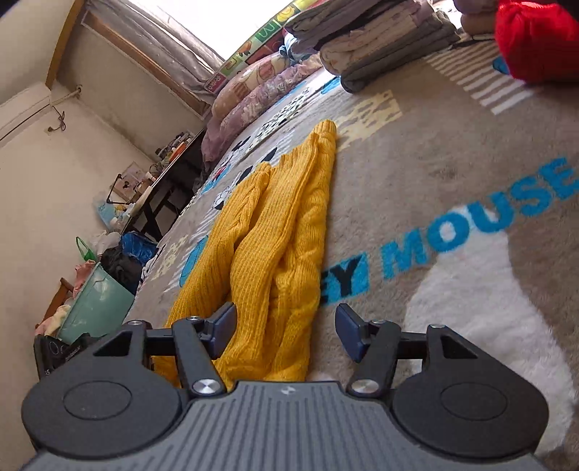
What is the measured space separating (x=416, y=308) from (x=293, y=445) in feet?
0.379

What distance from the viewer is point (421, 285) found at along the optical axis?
137mm

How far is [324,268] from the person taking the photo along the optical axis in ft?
0.687

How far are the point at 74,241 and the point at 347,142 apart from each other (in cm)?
196.6

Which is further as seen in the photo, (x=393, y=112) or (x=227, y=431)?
(x=393, y=112)

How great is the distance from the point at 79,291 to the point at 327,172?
1.401 metres

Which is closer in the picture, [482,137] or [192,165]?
[482,137]

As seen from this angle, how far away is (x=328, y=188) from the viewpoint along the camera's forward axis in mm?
270

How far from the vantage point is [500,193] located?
12.2cm

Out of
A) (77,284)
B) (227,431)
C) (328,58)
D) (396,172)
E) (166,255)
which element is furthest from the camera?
(77,284)

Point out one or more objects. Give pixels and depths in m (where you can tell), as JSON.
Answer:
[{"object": "green bin", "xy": [93, 308], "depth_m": 1.110}, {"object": "dark desk", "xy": [163, 188]}]

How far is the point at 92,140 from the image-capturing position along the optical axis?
1.793 meters

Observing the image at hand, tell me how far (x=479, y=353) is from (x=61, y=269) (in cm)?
205.6

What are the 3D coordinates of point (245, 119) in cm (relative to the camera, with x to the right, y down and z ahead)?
(-20.9, -65.5, 131.4)

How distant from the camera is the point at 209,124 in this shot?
155.8 centimetres

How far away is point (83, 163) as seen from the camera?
1.689m

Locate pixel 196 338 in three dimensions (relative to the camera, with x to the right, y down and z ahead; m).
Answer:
(-0.028, 0.030, 0.078)

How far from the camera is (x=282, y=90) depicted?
1.152m
